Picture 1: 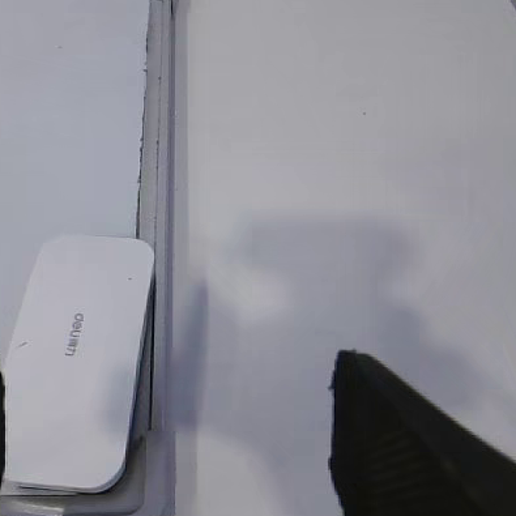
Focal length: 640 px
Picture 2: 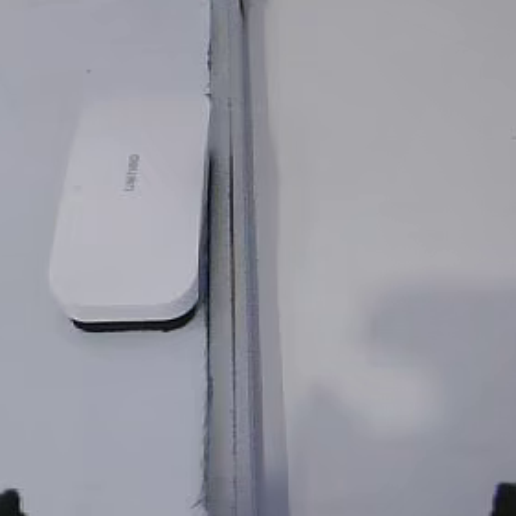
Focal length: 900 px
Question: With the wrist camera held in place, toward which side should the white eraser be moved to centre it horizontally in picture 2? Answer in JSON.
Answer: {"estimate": "right"}

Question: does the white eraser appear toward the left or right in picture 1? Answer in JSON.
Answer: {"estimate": "left"}

